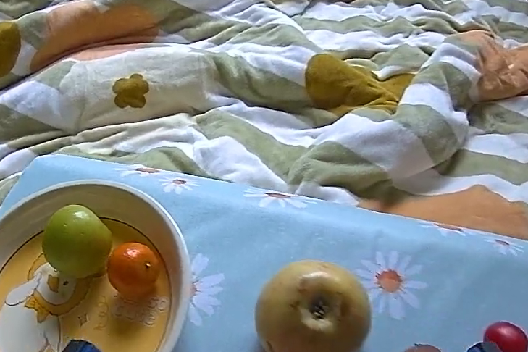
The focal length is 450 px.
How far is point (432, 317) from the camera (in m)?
0.303
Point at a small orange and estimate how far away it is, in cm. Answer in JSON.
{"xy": [133, 267], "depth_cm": 29.0}
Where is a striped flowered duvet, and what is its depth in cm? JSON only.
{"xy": [278, 70], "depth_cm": 70.1}
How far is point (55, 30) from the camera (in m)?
0.732
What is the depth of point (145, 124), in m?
0.693
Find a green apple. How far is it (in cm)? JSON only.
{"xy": [77, 238], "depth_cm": 28.9}
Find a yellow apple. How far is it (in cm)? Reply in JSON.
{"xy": [312, 314], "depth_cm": 25.1}
